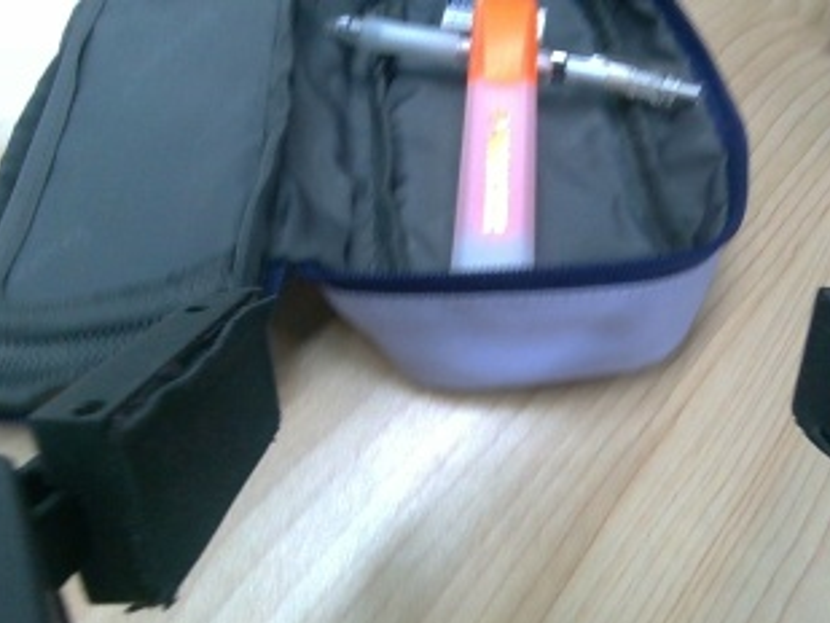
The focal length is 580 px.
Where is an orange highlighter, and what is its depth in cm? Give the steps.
Pixel: (492, 234)
Edges: (463, 134), (533, 136)
Apparent size = √((533 − 463)² + (136 − 134)²) = 70 px
Actual size ≈ 2.3 cm
Distance from the camera = focal length × actual size / apparent size = 580 × 2.3 / 70 = 19.1 cm
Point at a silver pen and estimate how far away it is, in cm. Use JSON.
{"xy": [388, 36], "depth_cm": 22.2}
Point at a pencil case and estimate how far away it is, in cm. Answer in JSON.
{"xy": [232, 157], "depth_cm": 17.2}
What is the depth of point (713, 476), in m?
0.165
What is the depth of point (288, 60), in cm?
18.6
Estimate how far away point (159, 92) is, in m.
0.193
